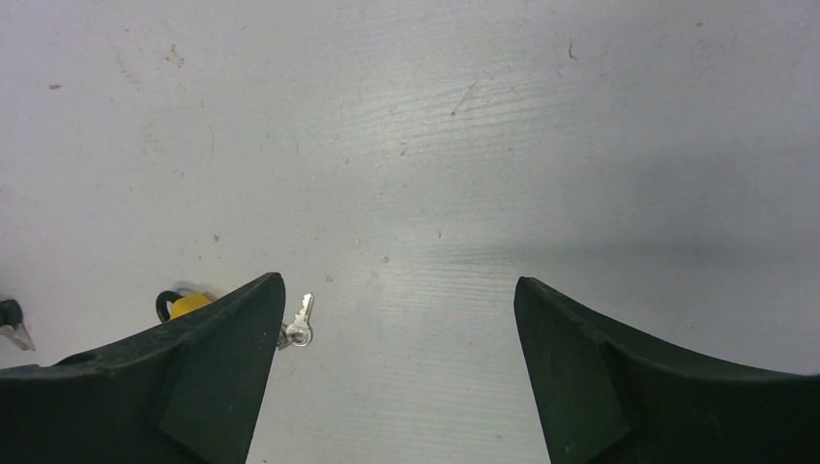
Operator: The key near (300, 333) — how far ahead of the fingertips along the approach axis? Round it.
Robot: around 5 cm
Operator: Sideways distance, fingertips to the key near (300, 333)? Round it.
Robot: left 7 cm
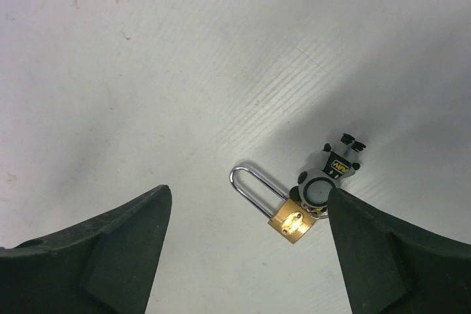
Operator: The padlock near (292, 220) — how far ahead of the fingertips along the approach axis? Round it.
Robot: around 2 cm
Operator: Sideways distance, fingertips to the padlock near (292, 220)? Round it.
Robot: right 3 cm
